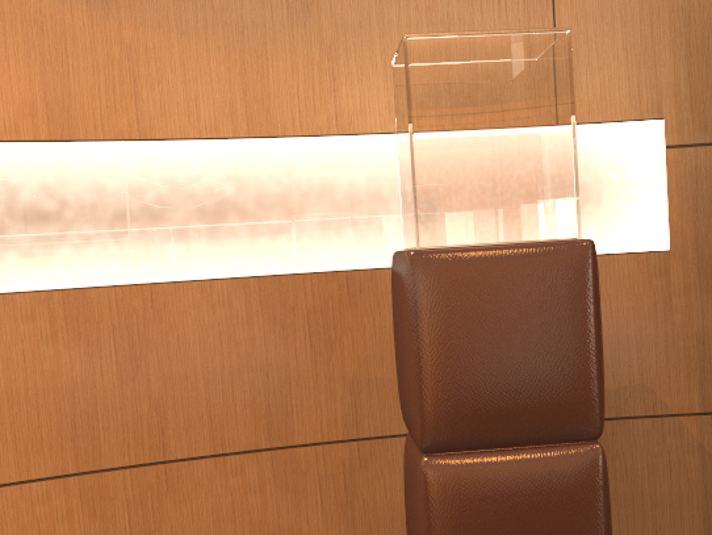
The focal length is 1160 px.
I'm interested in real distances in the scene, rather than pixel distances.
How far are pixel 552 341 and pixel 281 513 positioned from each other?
116cm

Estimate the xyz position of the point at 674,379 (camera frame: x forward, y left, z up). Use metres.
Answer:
(3.56, -0.99, -0.35)

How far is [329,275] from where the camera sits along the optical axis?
3515 millimetres

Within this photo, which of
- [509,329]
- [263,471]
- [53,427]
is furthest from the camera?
[263,471]

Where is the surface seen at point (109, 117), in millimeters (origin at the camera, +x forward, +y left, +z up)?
(3336, 682, 414)

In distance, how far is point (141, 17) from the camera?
3.37 meters

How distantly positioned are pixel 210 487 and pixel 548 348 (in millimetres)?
1204

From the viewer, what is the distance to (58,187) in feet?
10.8

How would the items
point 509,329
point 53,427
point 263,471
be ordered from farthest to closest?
point 263,471
point 53,427
point 509,329

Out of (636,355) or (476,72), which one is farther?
(636,355)

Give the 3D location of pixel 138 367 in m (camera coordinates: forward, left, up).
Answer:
(3.35, 0.62, -0.29)

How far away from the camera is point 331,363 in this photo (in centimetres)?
351

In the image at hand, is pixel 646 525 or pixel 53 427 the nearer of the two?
pixel 53 427

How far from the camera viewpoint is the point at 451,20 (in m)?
3.57

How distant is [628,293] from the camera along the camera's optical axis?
3572 mm

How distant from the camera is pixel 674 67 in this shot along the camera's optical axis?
3.55 m

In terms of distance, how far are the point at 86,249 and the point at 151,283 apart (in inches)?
8.0

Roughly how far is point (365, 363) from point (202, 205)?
67 cm

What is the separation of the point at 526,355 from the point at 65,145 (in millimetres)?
1429

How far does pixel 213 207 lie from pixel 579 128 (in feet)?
3.74

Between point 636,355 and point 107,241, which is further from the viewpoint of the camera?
point 636,355

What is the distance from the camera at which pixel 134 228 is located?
3.36m

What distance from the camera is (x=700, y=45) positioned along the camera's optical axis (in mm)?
3533
